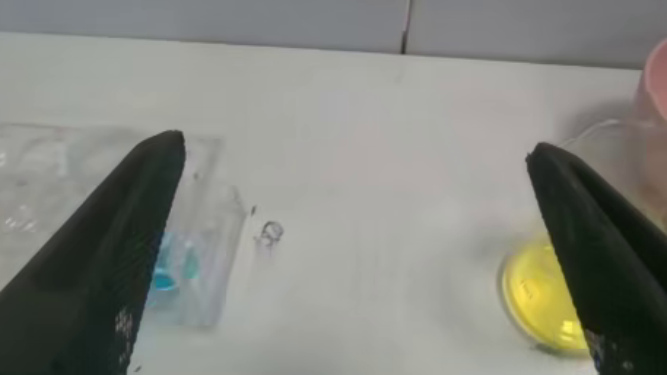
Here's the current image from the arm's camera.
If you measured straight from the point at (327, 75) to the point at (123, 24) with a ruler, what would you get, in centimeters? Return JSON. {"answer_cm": 19.4}
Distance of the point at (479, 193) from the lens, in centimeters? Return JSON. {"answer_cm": 32.5}
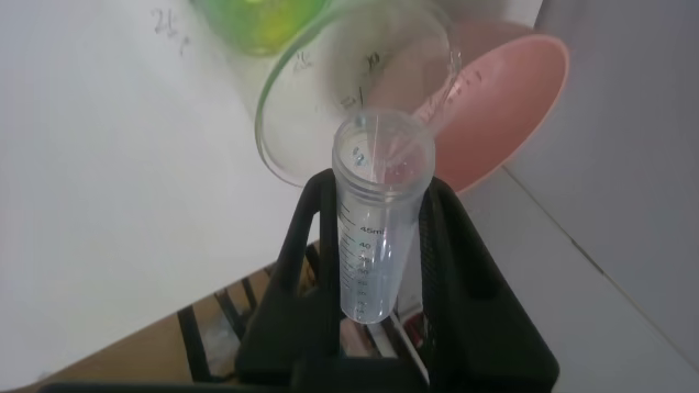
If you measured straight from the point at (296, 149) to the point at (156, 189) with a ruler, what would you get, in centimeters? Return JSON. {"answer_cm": 10.5}
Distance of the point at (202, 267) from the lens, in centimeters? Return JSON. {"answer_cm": 35.2}
